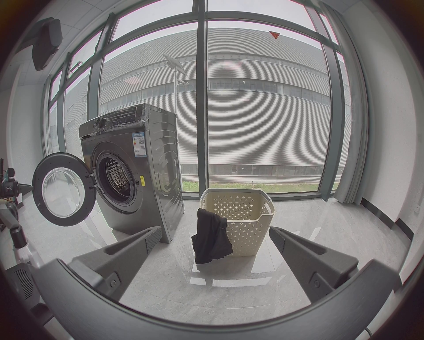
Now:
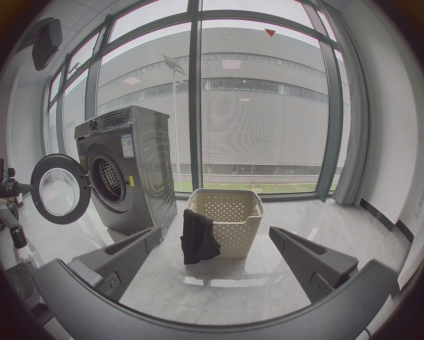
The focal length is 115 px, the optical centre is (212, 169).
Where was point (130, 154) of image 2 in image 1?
[142, 153]
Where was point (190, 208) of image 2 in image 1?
[203, 207]
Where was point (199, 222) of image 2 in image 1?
[214, 221]
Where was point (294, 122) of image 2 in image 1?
[298, 123]
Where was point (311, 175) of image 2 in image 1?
[311, 175]
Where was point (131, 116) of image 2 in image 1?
[143, 114]
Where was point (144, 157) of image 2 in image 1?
[156, 156]
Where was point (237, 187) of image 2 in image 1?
[242, 187]
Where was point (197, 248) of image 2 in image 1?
[210, 247]
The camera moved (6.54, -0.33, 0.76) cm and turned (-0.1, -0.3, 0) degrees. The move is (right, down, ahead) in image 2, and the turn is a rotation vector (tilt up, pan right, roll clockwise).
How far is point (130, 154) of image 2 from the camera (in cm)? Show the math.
Same point in image 1: (142, 153)
Lens distortion: too large to triangulate
Estimated depth ≈ 46.3 cm
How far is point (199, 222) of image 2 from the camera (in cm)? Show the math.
Same point in image 1: (214, 221)
Lens distortion: small
With the camera's turn undone = (214, 221) rotated by (0.1, 0.3, 0) degrees = (215, 221)
Disparity in x = 215 − 199 = 16 px
Pixels from centre = 215 − 212 = 3 px
Depth = (focal length × move right − pixels from centre × move ahead) ÷ disparity = (115 × 6.54 − 3 × 0.76) ÷ 16 = (752.1 − 2.28) ÷ 16 = 749.82 ÷ 16 = 46.9 cm
